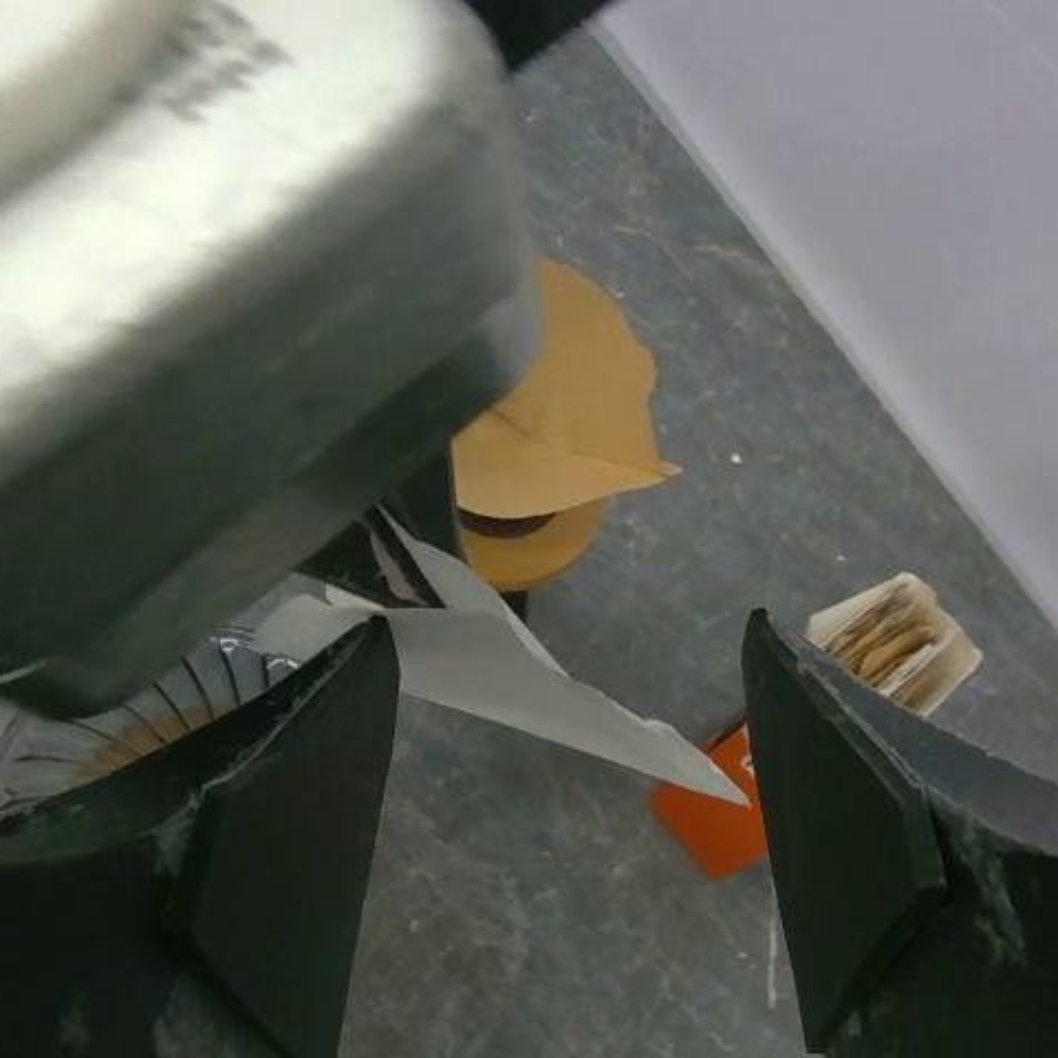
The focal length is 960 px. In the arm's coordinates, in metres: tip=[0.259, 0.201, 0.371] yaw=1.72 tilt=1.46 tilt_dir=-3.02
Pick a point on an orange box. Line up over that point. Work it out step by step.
Orange box: at (717, 827)
Where the gripper would land: (361, 967)
Error right in the picture ~ 0.161 m
Error up in the picture ~ 0.064 m
Picture right, in the arm's axes = (cos(yaw), sin(yaw)) = (cos(1.72), sin(1.72)) = (-0.149, 0.989)
Picture up, in the arm's axes = (-sin(yaw), cos(yaw)) = (-0.989, -0.149)
Move = error right * picture right + error up * picture up = 0.161 * (-0.149, 0.989) + 0.064 * (-0.989, -0.149) = (-0.087, 0.150) m
Goal = tip + move = (0.259, 0.201) + (-0.087, 0.150) = (0.172, 0.351) m
Distance to move = sqrt((-0.087)**2 + 0.150**2) = 0.173 m
Lined up to begin with (within 0.02 m)? 0.173 >= 0.02, so no
